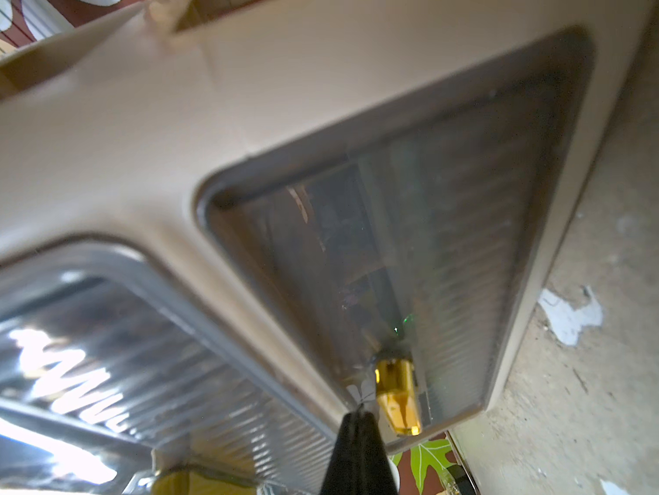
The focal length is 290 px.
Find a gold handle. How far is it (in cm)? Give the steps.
Pixel: (396, 395)
Edges: (376, 401), (416, 395)
Span in the image = √((416 − 376)² + (401 − 395)²) = 40 px
Physical span ≈ 1.3 cm
Distance = focal length × physical span ÷ span in the image = 290 × 1.3 ÷ 40 = 9.4 cm
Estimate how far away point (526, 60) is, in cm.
4.9
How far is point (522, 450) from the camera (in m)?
0.192
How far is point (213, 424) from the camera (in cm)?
8.6
